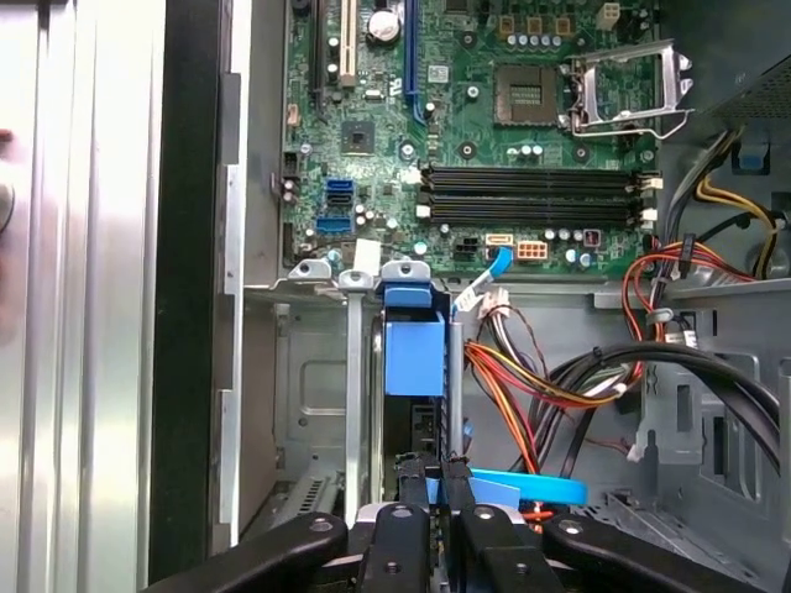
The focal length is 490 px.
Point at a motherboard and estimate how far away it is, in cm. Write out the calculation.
Position in the image: (435, 148)
Edges: (286, 138), (655, 138)
Size in the image = 655 - 286 = 369 px
Actual size ≈ 24.2 cm
Depth = focal length · actual size / size in the image = 490 · 24.2 / 369 = 32.1 cm
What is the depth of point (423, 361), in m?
0.175
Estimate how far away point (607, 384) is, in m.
0.279
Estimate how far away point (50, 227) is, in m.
0.333
